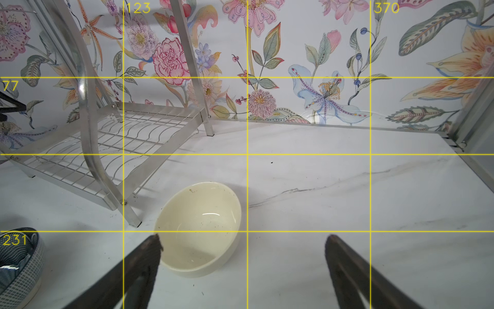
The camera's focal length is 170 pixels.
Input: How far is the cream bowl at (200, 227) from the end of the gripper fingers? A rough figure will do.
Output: I estimate 21 centimeters.
